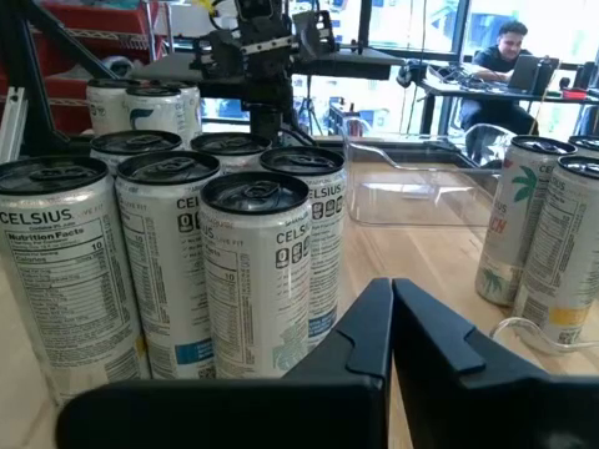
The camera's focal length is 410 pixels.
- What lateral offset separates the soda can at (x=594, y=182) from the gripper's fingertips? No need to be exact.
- right: 15 centimeters
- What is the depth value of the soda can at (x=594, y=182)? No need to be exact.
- 28 centimeters
